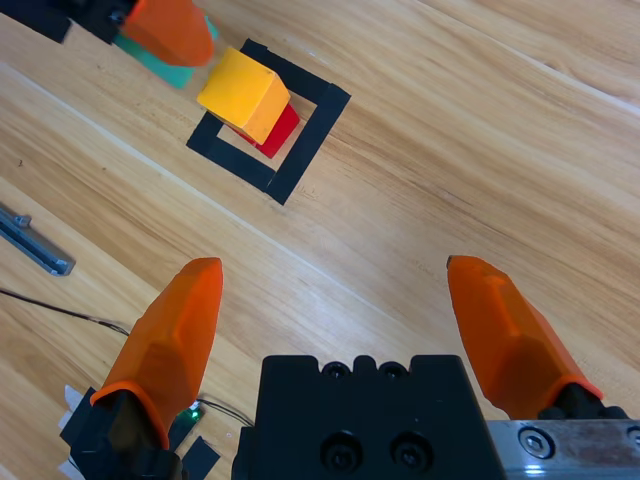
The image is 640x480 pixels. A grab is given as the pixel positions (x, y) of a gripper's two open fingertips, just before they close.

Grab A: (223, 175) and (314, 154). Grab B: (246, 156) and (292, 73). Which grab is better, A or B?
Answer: B

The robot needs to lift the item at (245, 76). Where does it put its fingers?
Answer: [[210, 120], [297, 90]]

